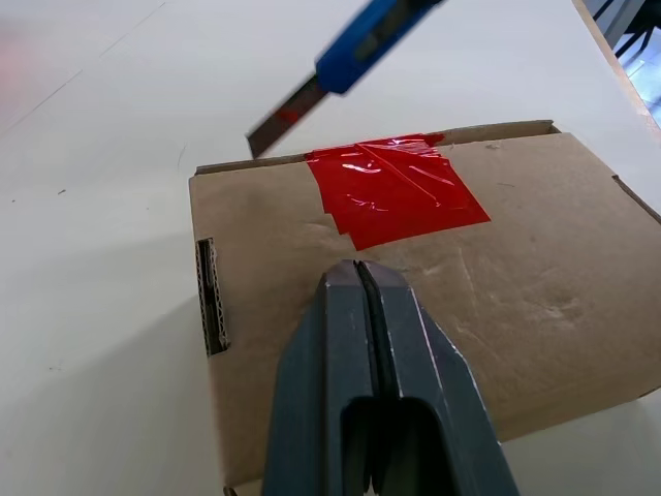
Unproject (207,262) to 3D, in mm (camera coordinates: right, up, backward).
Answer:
(-33, -4, -108)

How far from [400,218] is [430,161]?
3.1 cm

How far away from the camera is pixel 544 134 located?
0.495ft

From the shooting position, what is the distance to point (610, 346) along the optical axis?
97 millimetres

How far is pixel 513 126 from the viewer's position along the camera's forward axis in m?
0.153

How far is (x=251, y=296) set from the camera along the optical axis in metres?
0.101

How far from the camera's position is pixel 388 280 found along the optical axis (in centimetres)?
8.8

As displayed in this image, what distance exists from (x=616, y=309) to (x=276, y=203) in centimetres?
9.7

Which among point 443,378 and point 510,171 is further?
point 510,171

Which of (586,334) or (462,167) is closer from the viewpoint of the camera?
(586,334)

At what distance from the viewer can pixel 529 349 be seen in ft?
0.313

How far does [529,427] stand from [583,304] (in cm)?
3.6

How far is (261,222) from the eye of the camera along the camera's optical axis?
11.8 centimetres

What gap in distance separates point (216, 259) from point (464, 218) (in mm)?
73

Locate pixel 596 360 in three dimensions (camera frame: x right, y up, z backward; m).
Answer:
(0.063, -0.027, -0.095)

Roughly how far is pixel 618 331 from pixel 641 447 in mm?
51

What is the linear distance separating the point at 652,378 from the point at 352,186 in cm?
9.2

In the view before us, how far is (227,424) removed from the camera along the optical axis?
0.266 feet

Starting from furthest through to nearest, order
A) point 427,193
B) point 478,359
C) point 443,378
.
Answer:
point 427,193
point 478,359
point 443,378

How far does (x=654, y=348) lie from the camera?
0.318 feet

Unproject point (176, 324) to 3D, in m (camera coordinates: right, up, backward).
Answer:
(-0.055, -0.028, -0.145)

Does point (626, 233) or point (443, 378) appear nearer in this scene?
point (443, 378)

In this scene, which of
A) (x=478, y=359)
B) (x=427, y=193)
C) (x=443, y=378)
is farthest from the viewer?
(x=427, y=193)
